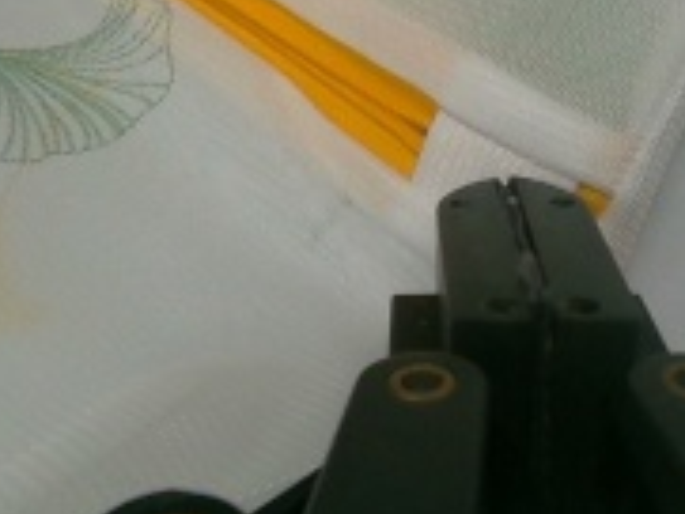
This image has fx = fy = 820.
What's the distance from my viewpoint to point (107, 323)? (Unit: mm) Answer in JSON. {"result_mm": 121}
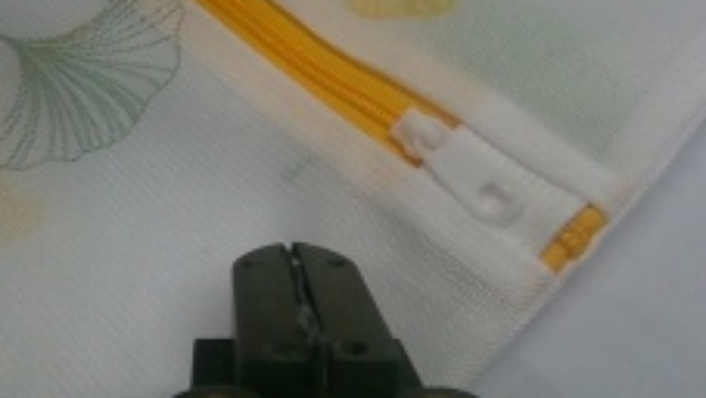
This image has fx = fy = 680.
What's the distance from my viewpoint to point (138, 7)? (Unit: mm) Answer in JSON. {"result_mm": 145}
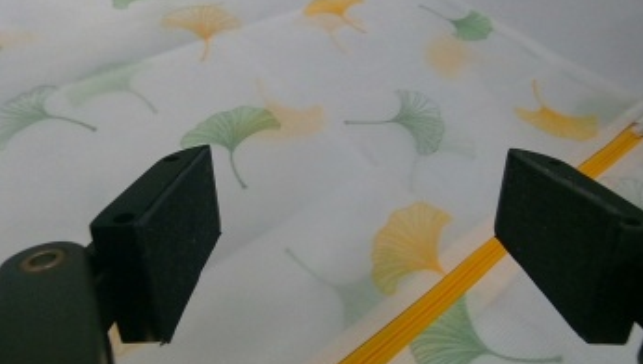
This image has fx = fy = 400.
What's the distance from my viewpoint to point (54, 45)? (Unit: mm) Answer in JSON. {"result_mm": 274}
